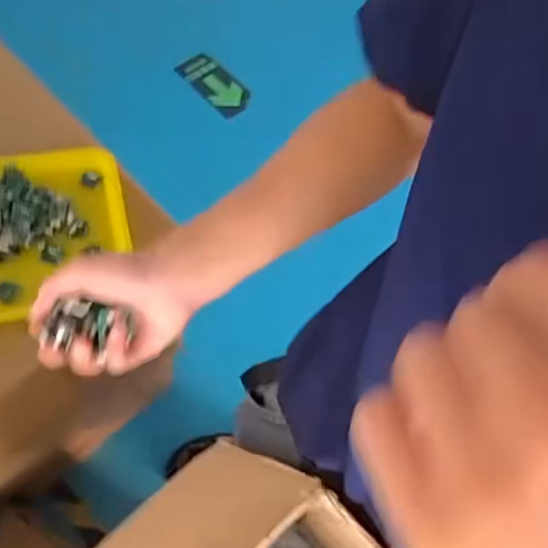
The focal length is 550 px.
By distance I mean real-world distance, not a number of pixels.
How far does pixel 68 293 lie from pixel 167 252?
0.08 meters

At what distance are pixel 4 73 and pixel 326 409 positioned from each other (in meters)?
0.68

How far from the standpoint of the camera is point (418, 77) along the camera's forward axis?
12.07 inches

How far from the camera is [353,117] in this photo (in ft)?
1.44

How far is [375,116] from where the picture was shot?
442 mm

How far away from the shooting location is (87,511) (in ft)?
4.01

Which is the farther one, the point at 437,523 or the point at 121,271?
the point at 121,271

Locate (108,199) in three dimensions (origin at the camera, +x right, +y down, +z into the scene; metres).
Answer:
(-0.239, -0.107, 0.774)

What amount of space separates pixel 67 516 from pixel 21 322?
0.77 metres

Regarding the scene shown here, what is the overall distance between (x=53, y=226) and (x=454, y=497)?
0.68 meters

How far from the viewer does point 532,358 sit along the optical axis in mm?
137

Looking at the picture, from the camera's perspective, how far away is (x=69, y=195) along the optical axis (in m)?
0.74

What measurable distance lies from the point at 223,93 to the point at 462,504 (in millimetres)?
1835

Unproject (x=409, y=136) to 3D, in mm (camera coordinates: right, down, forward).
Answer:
(106, -109, 446)

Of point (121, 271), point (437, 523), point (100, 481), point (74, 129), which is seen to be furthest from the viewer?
point (100, 481)

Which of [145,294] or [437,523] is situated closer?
[437,523]

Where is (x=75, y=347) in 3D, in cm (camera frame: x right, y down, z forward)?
(-15.7, 5.8, 42.4)

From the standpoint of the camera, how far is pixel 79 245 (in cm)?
73.1

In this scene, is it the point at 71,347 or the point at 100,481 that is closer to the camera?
the point at 71,347

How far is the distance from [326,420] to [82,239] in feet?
1.49

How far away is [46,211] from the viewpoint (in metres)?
0.74

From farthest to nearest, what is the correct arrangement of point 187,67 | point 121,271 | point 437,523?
1. point 187,67
2. point 121,271
3. point 437,523

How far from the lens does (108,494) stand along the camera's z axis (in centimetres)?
124.4
